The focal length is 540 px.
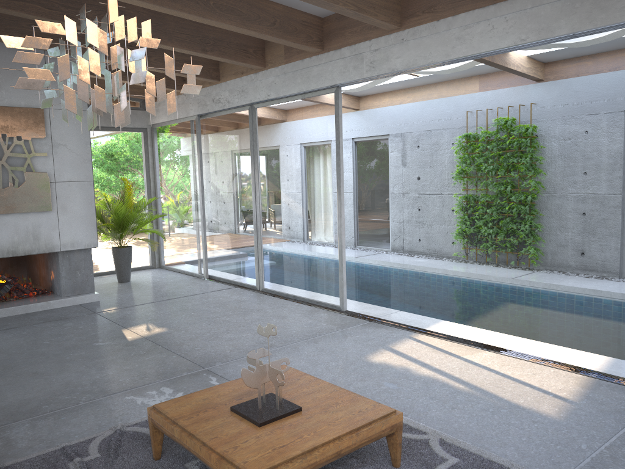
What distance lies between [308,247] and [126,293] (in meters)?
3.07

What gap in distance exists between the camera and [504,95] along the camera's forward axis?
9.25 metres

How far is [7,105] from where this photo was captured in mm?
6863

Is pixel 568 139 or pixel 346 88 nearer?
pixel 568 139

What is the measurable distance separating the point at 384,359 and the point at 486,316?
2157mm

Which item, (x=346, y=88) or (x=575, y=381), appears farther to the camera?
(x=346, y=88)

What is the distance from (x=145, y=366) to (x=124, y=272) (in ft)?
14.6

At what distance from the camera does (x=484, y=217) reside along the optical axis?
943cm

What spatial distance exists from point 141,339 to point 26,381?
1322 millimetres

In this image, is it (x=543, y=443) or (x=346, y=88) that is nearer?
(x=543, y=443)

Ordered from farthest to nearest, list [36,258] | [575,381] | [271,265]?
[36,258] > [271,265] > [575,381]

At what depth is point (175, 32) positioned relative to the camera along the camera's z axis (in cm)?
637

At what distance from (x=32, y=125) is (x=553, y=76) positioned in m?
7.78

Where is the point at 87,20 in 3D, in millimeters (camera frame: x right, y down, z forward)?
(-910, -866, 2190)

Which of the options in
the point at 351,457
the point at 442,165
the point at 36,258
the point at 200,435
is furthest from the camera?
the point at 442,165

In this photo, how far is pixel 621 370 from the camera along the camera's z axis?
4519mm

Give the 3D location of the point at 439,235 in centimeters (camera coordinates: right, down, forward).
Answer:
(248, 2, 1056)

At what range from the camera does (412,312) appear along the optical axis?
6.83 m

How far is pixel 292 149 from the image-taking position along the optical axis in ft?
23.7

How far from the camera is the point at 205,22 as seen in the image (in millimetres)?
5450

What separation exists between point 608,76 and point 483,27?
4.31 m

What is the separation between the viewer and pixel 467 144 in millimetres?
9610

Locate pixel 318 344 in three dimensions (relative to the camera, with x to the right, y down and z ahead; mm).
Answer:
(59, 1107, 5471)
